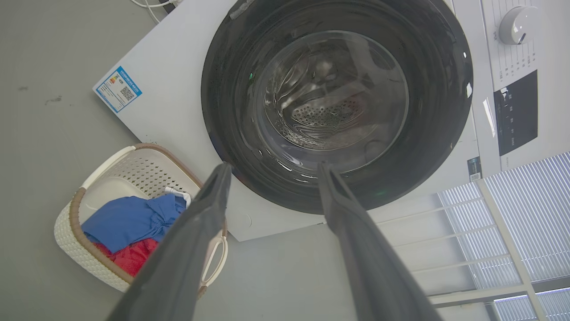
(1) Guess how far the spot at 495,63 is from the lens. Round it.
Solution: 14 inches
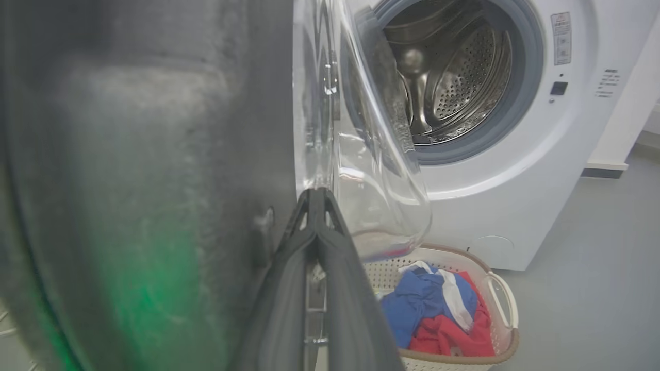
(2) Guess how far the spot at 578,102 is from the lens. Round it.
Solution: 17 inches
